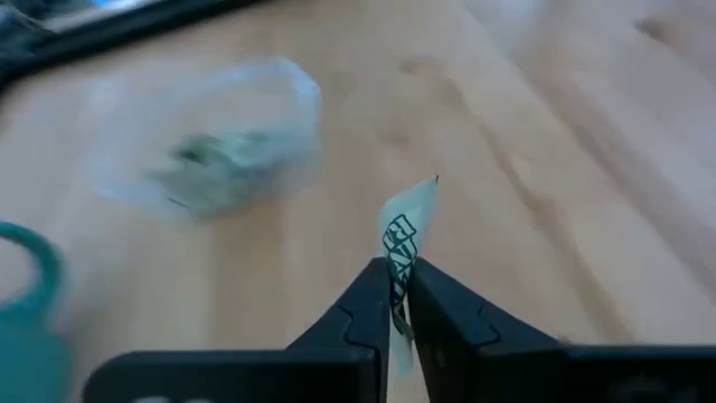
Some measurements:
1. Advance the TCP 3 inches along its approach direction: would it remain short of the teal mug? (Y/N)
N
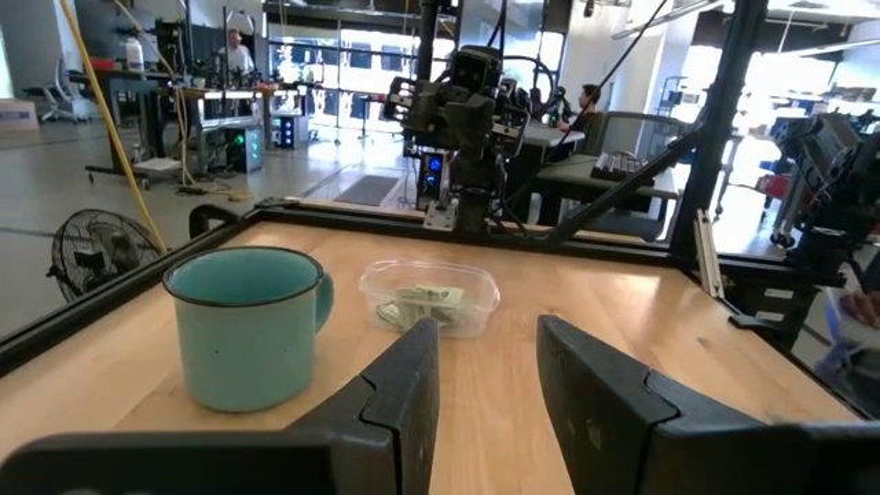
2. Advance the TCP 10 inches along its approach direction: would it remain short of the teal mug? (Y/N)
N
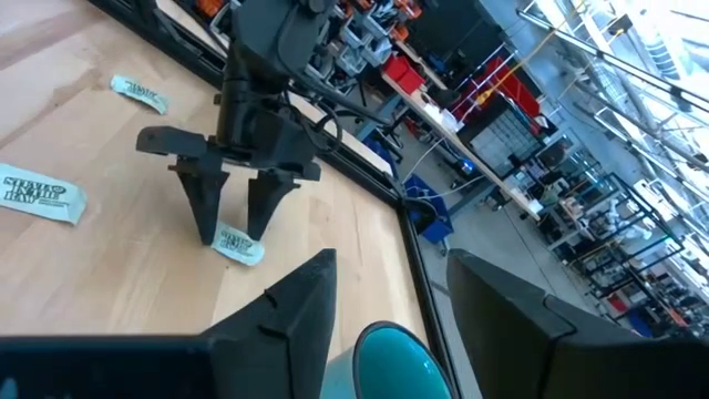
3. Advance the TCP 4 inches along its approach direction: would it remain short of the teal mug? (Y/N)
Y
